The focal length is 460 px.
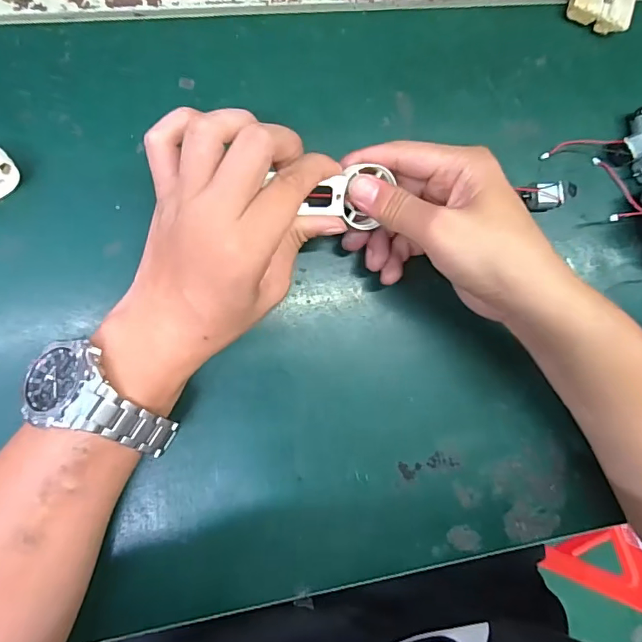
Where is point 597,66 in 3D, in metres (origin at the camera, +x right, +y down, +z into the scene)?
(0.220, -0.204, 0.362)

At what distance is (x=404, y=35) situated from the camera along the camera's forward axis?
13.14 inches

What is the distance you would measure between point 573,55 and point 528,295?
0.248 meters

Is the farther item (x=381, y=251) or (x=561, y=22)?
(x=561, y=22)

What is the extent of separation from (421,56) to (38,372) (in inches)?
13.13

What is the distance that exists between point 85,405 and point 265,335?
0.384ft

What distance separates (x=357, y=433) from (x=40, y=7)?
36.1 centimetres

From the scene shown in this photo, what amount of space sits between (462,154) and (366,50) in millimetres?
135

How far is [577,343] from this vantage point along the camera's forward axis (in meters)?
0.251

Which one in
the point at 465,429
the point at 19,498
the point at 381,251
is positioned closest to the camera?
the point at 19,498

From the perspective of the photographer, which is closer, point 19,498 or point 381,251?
point 19,498

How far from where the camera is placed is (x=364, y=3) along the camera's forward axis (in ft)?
1.096

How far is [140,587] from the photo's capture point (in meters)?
0.292

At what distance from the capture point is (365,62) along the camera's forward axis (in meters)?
0.330

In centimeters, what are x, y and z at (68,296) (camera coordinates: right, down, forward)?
(-16.3, -1.6, 29.3)

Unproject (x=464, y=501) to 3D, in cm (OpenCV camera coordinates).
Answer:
(9.8, 12.3, 33.1)

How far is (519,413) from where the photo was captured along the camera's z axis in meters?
0.339

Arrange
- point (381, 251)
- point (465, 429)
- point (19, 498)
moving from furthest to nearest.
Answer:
point (465, 429)
point (381, 251)
point (19, 498)

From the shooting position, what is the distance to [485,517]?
334mm

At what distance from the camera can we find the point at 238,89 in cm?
31.5

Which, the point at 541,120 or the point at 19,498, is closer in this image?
the point at 19,498

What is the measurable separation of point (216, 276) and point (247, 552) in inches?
7.28

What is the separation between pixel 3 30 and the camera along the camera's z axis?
0.291m
